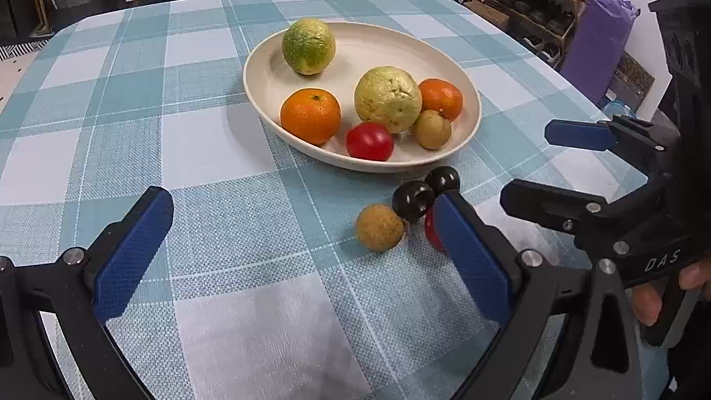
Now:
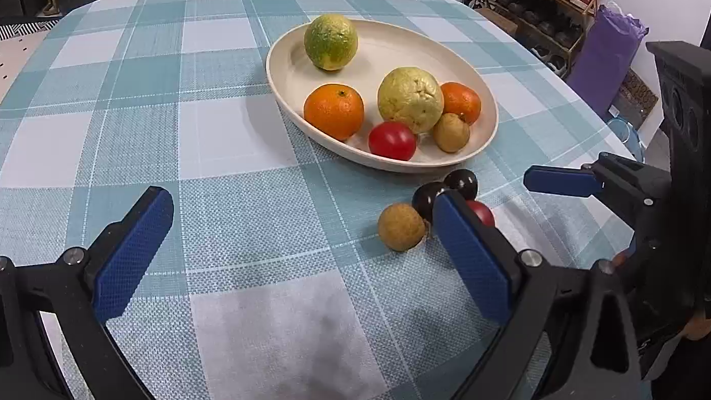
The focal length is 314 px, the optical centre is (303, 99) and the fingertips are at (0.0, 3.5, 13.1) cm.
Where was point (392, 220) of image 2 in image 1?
[369, 221]
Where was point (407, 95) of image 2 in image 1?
[382, 95]
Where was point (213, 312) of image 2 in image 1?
[197, 317]
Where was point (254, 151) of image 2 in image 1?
[235, 159]
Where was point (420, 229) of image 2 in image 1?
[398, 229]
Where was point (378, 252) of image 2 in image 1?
[357, 253]
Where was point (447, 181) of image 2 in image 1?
[428, 179]
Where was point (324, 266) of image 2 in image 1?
[304, 269]
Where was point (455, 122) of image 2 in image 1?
[434, 119]
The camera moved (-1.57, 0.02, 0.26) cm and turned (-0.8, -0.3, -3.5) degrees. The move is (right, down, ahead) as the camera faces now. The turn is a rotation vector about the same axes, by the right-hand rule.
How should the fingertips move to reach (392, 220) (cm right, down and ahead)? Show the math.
Match in image 1: (369, 221)
Lens distortion: too large to triangulate
Depth ≈ 15.5 cm
Right of the camera ≈ 4.8 cm
Down from the camera ≈ 6.6 cm
From the fingertips = (right, down, depth) - fingertips = (4.8, 6.6, 15.5) - (0.0, 3.5, 13.1) = (4.8, 3.1, 2.4) cm
Would closing now pinch that exact spot? no
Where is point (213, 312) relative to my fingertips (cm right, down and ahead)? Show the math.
Match in image 1: (197, 317)
Lens distortion: too large to triangulate
Depth ≈ 12.3 cm
Right of the camera ≈ -4.4 cm
Down from the camera ≈ 10.5 cm
From the fingertips = (right, down, depth) - fingertips = (-4.4, 10.5, 12.3) - (0.0, 3.5, 13.1) = (-4.4, 7.0, -0.8) cm
Would closing now pinch that exact spot? no
